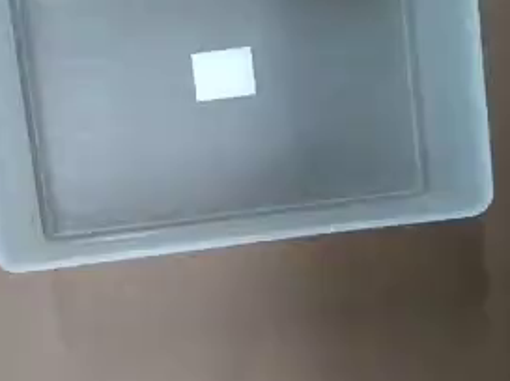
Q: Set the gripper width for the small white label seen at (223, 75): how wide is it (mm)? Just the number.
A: 46
